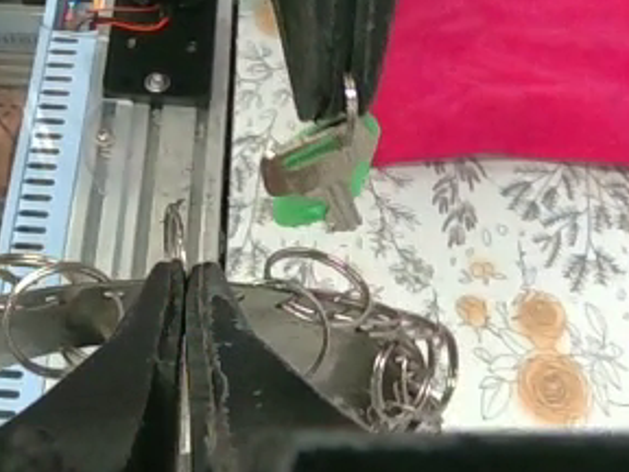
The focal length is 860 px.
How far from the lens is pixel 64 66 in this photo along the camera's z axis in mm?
545

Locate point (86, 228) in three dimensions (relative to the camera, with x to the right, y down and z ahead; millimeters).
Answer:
(-135, -4, 497)

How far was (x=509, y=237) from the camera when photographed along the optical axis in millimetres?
530

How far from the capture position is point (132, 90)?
536 mm

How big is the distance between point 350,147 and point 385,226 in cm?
35.4

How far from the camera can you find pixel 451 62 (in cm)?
55.7

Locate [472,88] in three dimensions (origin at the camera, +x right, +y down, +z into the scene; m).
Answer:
(0.098, -0.093, 0.548)

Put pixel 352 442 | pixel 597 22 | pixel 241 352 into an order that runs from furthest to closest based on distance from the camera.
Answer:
pixel 597 22
pixel 241 352
pixel 352 442

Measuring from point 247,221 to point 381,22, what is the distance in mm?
361

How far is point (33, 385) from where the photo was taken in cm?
45.4

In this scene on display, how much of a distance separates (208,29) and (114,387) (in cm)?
49.8

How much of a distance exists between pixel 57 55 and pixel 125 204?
122 millimetres

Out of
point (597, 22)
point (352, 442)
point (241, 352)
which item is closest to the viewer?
point (352, 442)

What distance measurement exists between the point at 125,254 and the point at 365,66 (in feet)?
1.176

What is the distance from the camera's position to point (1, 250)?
484 mm

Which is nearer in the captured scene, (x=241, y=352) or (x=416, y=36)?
(x=241, y=352)

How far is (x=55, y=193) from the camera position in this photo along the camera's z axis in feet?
1.655

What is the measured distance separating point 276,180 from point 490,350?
345mm

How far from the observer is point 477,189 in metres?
0.542

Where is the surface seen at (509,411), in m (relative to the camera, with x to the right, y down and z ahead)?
(0.103, 0.093, 0.484)

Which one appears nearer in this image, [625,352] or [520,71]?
[625,352]

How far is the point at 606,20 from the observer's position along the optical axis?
0.594 metres

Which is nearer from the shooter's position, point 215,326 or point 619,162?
point 215,326
